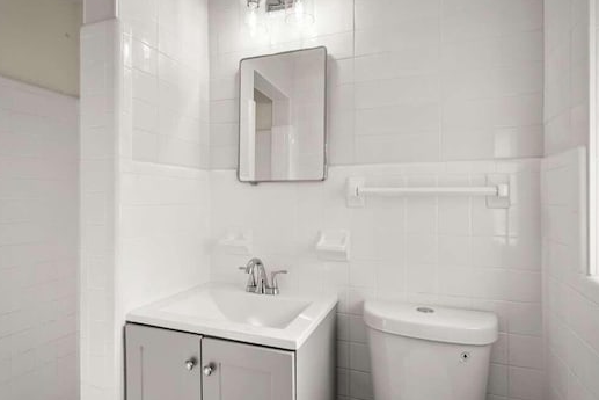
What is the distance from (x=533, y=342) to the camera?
1272 millimetres

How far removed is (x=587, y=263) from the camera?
91 centimetres

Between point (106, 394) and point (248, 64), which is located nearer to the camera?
point (106, 394)

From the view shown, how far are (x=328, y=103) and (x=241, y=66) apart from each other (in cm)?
46

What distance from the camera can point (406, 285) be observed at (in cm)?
141

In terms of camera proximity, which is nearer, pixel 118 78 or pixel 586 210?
pixel 586 210

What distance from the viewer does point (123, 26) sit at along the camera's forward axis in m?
1.25

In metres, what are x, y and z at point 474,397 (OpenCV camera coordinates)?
(0.57, 0.64, 1.17)

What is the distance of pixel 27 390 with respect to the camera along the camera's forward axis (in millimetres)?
1820

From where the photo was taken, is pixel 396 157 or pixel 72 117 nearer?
pixel 396 157

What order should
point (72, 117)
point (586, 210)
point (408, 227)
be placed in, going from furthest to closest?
point (72, 117) → point (408, 227) → point (586, 210)

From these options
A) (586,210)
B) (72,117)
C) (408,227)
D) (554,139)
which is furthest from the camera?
(72,117)

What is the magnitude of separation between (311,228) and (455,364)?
2.36 feet

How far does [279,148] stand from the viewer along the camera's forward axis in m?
1.57

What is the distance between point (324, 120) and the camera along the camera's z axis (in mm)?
1501

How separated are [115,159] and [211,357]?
2.42ft

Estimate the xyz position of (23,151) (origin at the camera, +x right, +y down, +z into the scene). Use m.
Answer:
(-1.39, -0.25, 1.79)

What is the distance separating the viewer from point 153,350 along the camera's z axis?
4.00 ft

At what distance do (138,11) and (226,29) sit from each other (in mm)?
452

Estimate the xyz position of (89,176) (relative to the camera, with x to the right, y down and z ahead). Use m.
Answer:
(-0.74, -0.08, 1.25)

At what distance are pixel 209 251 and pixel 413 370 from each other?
1020mm

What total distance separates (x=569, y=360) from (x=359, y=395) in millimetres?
764

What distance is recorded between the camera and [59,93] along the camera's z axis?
1.97 m
